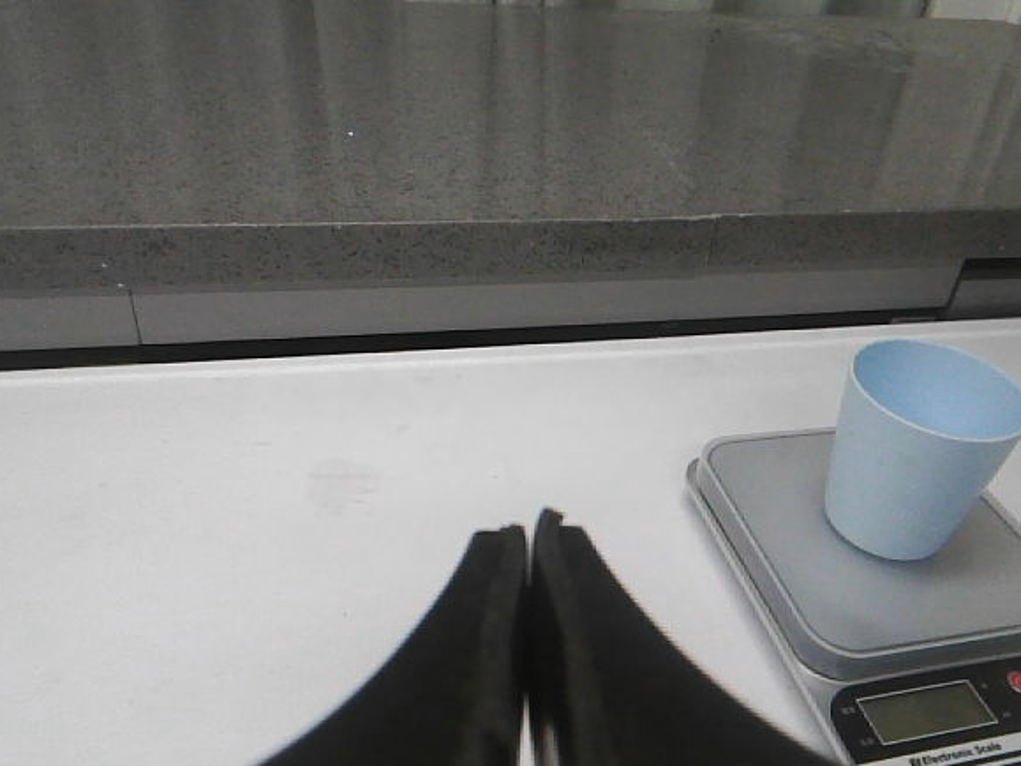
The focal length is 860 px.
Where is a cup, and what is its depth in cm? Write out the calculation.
Position in the image: (951, 398)
Edge pixels: (843, 535), (968, 353)
Size in the image = √((968 − 843)² + (535 − 353)²) = 221 px
True size ≈ 10.1 cm
Distance = focal length × true size / size in the image = 860 × 10.1 / 221 = 39.3 cm
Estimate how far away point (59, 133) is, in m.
0.611
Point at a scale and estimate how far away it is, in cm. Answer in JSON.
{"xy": [939, 669], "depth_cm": 37.8}
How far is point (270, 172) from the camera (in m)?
0.580
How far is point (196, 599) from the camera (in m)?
0.408
